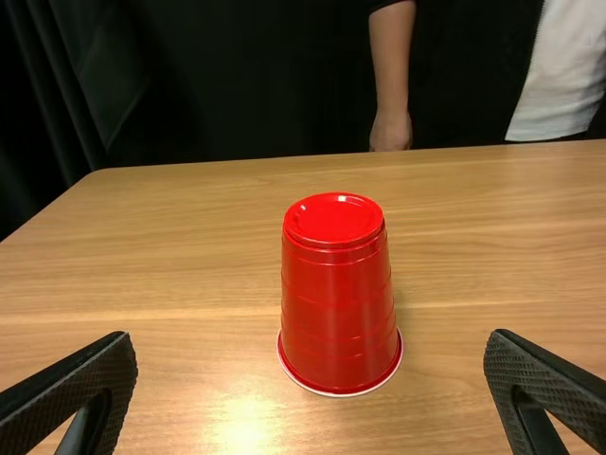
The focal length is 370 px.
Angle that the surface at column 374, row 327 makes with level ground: 82 degrees
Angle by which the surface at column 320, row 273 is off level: 81 degrees
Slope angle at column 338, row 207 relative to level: 3 degrees
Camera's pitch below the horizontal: 32 degrees
